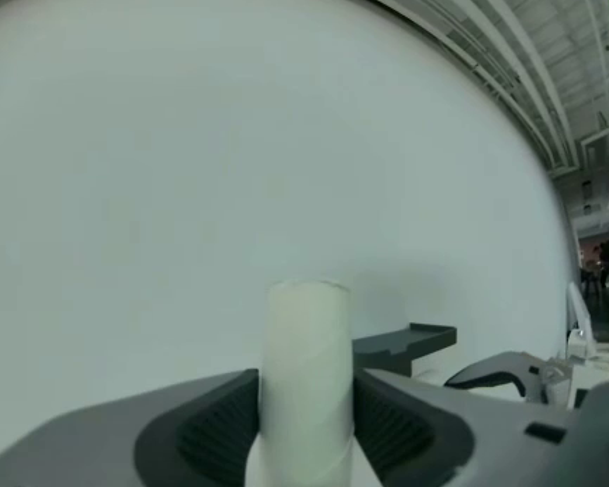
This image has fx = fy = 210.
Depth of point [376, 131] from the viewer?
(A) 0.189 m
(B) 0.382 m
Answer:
B
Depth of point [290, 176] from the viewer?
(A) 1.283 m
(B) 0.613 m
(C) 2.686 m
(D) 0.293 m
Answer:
D
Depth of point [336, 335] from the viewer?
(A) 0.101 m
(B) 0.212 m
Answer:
A
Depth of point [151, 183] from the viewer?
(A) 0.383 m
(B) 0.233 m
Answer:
B
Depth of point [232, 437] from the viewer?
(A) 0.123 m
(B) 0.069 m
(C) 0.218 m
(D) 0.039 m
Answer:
B
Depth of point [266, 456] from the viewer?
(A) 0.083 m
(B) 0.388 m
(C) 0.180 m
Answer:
A
